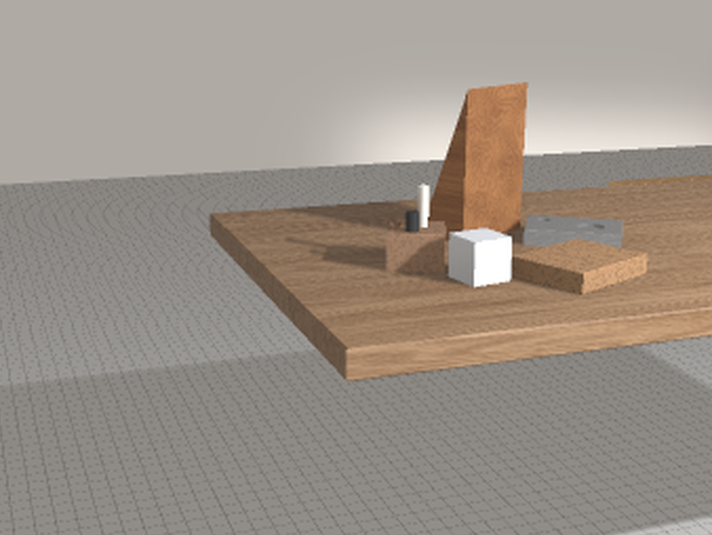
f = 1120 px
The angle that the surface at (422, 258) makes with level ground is 90 deg.
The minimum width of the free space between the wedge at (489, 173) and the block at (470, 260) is 110 mm.
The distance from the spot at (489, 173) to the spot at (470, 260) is 206 mm.
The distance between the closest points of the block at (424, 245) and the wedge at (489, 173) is 64 mm.
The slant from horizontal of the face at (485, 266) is 90 deg.
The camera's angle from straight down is 75 deg.
